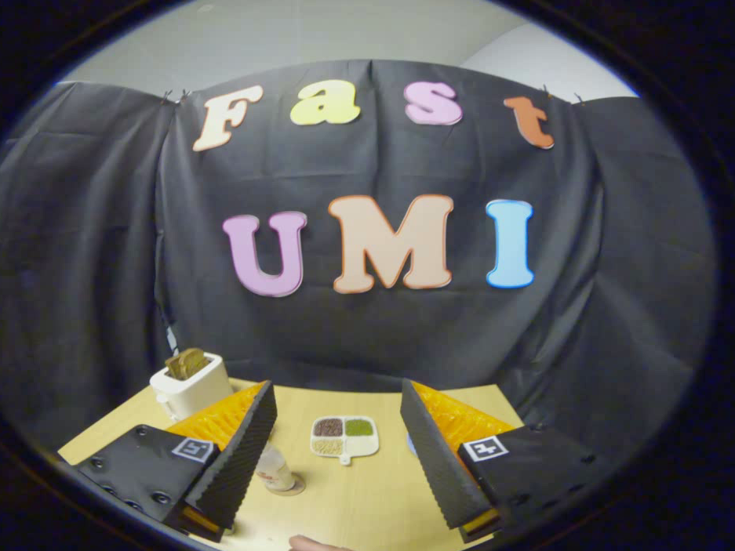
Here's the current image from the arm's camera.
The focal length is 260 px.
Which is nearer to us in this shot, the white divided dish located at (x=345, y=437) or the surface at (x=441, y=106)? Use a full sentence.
Of the white divided dish located at (x=345, y=437) and the surface at (x=441, y=106), the camera is closer to the white divided dish located at (x=345, y=437).
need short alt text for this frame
Gripper view of a tabletop with colorful letters behind
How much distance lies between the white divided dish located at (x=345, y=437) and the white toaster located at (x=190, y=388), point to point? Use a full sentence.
Taking depth into account, the white divided dish located at (x=345, y=437) and the white toaster located at (x=190, y=388) are 37.7cm apart.
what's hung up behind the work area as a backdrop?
black fabric curtain
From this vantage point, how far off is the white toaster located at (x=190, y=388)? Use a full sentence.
Relative to the camera, the white toaster located at (x=190, y=388) sits at a depth of 42.4cm.
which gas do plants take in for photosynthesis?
carbon dioxide
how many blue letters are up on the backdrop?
one
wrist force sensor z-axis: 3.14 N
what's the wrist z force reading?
3.14 N
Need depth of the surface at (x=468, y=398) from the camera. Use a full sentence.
The distance from the camera to the surface at (x=468, y=398) is 60.1cm.
